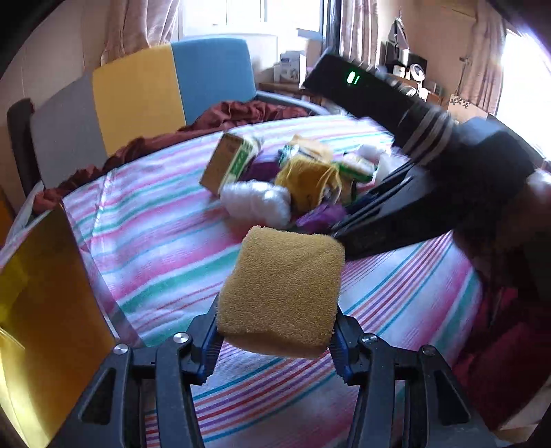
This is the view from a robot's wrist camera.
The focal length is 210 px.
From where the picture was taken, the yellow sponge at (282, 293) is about 9.6 cm away.
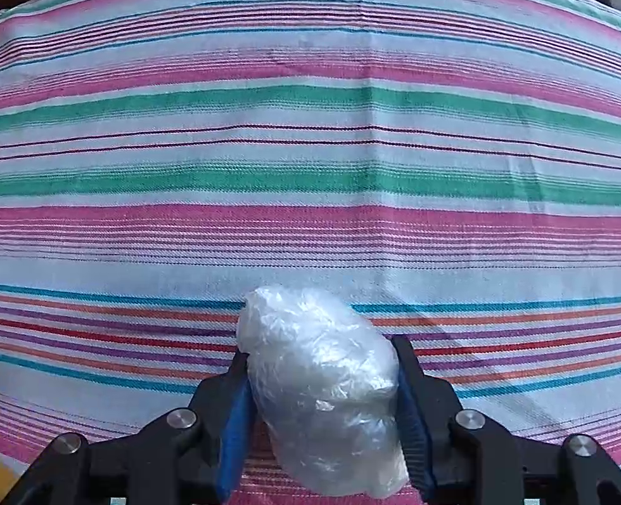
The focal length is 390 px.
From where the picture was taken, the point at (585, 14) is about 20.9 cm away.
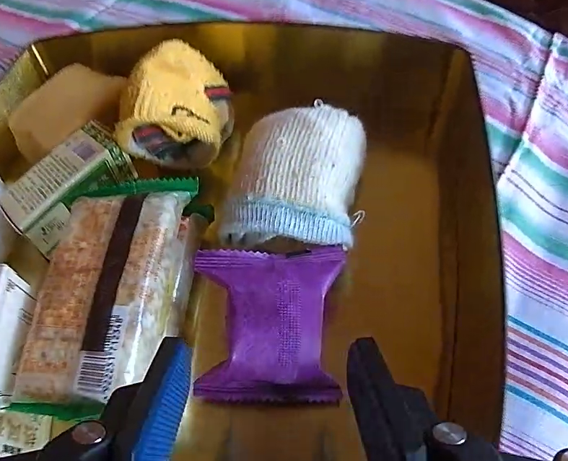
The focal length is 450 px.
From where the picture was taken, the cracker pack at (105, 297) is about 15.0 cm away.
